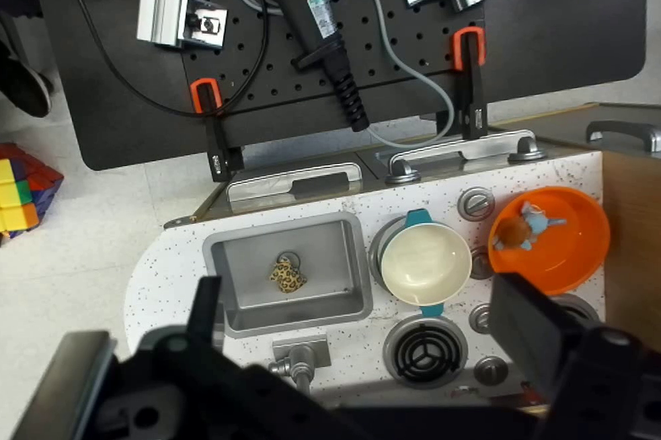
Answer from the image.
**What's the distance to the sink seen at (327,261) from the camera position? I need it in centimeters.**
The depth is 87.0 centimeters.

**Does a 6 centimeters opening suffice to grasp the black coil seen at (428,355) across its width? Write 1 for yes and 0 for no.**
0

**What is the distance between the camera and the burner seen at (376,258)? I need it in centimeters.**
I'd estimate 76.9 centimeters.

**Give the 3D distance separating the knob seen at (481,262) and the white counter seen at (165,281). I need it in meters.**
That's roughly 0.517 meters.

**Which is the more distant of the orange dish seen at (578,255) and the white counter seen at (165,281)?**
The more distant is the white counter.

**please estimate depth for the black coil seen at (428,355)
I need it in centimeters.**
79.8 centimeters.

